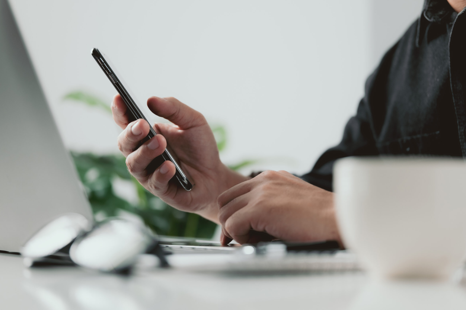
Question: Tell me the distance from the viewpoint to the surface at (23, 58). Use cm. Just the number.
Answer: 42.1

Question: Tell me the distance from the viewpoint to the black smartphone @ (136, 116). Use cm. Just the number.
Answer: 46.4

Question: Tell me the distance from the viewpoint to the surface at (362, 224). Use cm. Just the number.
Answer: 25.9

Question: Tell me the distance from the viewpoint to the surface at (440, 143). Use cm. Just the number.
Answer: 56.6

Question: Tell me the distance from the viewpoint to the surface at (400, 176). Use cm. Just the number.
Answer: 25.2

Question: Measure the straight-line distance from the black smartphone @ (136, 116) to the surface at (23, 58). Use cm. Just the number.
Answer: 10.9

